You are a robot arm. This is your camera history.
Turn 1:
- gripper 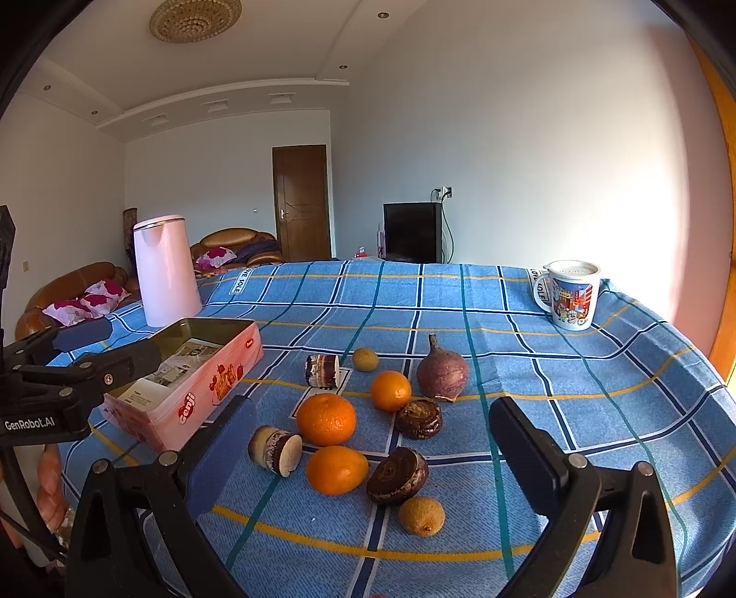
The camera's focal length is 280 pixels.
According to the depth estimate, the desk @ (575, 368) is twenty-eight centimetres from the camera.
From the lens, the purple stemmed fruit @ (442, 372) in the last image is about twenty-four centimetres away.
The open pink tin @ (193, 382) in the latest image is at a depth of twenty-one centimetres.
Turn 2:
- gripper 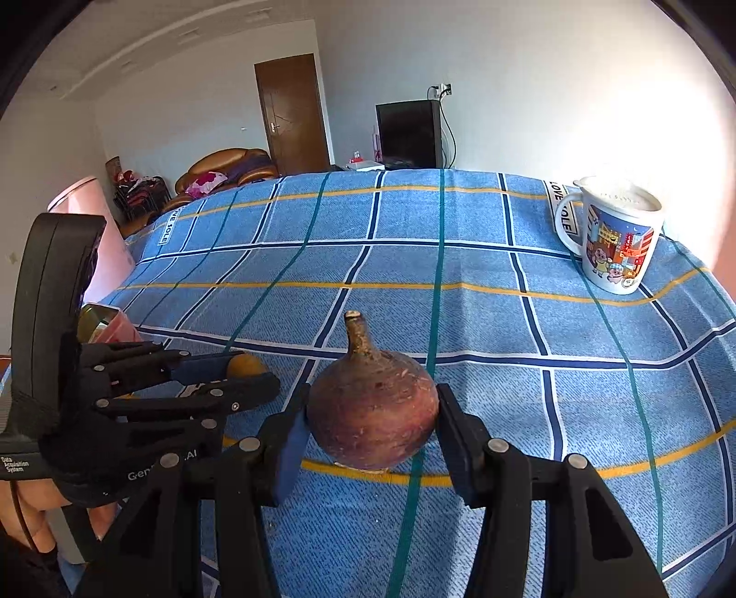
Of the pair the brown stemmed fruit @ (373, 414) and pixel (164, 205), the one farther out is pixel (164, 205).
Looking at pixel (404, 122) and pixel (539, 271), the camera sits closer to pixel (539, 271).
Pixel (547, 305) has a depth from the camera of twenty centimetres.
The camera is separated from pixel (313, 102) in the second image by three hundred twenty-five centimetres.
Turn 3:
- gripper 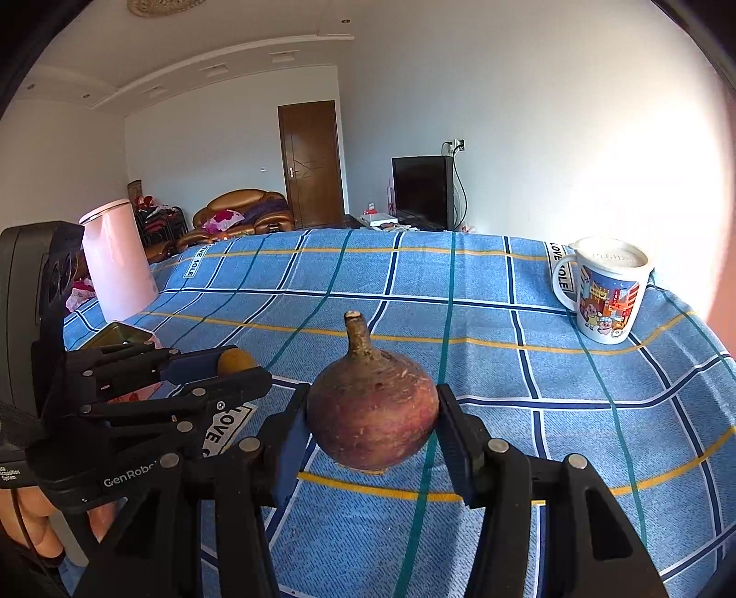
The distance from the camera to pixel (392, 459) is nine centimetres.
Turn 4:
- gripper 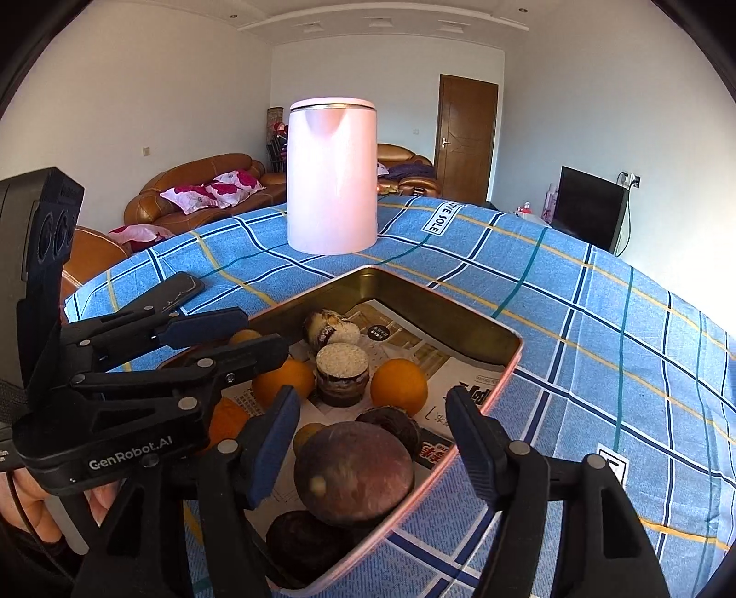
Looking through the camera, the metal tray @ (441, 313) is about twenty-two centimetres away.
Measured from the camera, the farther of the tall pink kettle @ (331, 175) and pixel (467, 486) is the tall pink kettle @ (331, 175).
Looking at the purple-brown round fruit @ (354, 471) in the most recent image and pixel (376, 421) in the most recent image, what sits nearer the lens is the purple-brown round fruit @ (354, 471) in the most recent image.
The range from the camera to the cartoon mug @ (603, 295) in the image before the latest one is twenty-one centimetres.
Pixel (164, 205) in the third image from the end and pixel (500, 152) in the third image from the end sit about three hundred ninety-nine centimetres from each other.
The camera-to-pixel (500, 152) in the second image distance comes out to one hundred seven centimetres.
